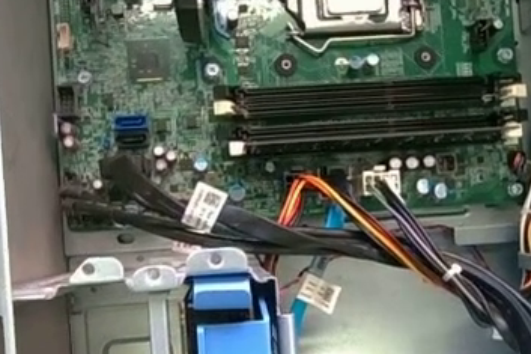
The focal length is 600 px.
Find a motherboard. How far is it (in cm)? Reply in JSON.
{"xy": [265, 24], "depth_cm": 31.2}
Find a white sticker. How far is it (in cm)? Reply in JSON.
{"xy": [205, 205], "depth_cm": 23.9}
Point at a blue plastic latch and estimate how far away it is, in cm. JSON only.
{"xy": [235, 351], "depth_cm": 17.0}
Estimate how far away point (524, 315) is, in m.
0.24
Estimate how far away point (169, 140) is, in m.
0.31
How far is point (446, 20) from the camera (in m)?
0.32
